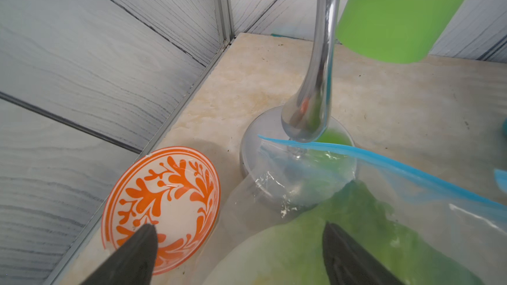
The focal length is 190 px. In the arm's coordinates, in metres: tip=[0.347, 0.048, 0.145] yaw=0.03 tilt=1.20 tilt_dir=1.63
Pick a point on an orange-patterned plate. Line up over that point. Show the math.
Orange-patterned plate: pixel (160, 204)
Spot straight below the gripper: (245, 270)
Offset right in the picture ~ -0.093 m
Offset up in the picture ~ 0.056 m
Picture right, in the arm's axes = (cos(yaw), sin(yaw)) = (cos(0.03), sin(0.03)) = (1.000, 0.030)
Picture up, in the arm's axes = (-sin(yaw), cos(yaw)) = (-0.030, 1.000)
Move = offset right * picture right + offset up * picture up = -0.093 * (1.000, 0.030) + 0.056 * (-0.030, 1.000) = (-0.095, 0.053) m
New position = tip + move = (0.347, 0.048) + (-0.095, 0.053) = (0.252, 0.101) m
Distance to move = sqrt((-0.095)**2 + 0.053**2) = 0.109 m
Already lined up (within 0.02 m)? 0.109 >= 0.02, so no
